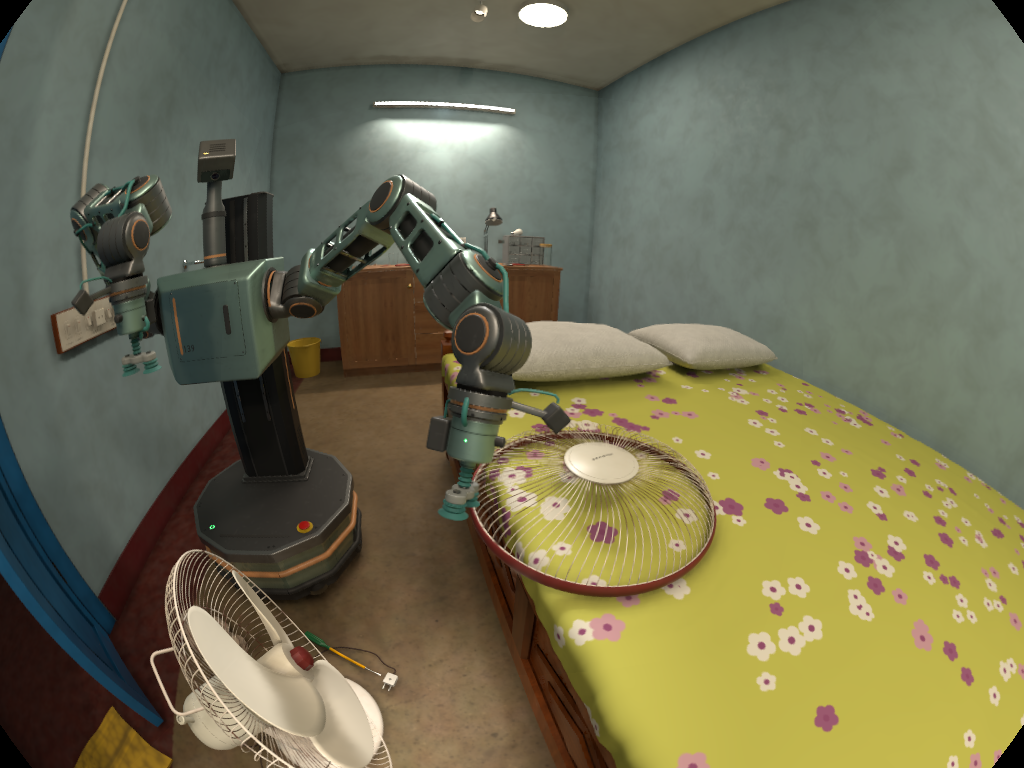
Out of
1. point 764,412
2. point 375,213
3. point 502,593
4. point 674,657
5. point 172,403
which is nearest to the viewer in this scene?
point 674,657

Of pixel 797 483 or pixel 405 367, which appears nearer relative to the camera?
pixel 797 483

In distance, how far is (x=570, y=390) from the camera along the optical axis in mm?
1125

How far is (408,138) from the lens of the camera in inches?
97.21

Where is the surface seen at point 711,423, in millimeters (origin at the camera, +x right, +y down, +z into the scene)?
(555, 110, 926)

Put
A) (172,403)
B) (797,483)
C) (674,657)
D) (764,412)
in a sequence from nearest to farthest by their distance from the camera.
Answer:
(674,657), (797,483), (764,412), (172,403)

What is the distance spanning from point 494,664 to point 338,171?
10.569 ft

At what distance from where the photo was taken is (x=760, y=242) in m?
1.548

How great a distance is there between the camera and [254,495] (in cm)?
92.4

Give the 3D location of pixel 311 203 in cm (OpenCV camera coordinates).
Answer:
(-161.2, -145.1, 243.4)

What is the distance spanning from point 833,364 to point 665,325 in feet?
2.780

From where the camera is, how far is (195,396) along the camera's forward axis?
1.379 metres

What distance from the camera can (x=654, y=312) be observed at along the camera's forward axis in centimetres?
252.5

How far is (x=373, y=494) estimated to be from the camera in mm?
1391

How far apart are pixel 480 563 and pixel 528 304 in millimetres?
2150

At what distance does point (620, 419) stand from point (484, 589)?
2.120ft

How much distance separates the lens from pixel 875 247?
3.043 ft

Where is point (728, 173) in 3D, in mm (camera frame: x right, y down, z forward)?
(1247, -1213, 1640)

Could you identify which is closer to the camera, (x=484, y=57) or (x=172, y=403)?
(x=172, y=403)

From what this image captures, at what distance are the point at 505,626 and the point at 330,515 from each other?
0.556 m

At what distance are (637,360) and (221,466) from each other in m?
1.924

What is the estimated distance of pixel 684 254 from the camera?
214.0 centimetres
